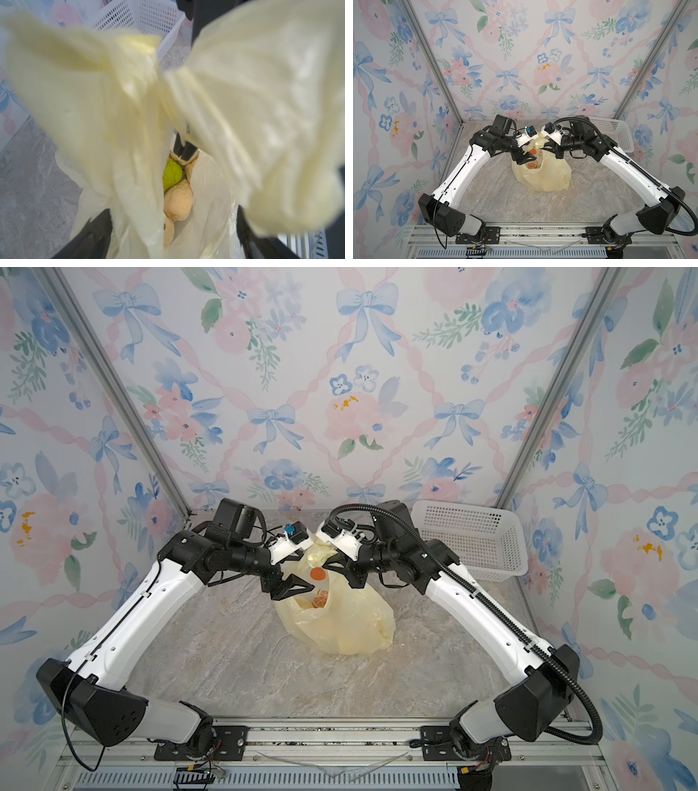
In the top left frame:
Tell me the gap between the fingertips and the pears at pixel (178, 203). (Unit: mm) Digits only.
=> 209
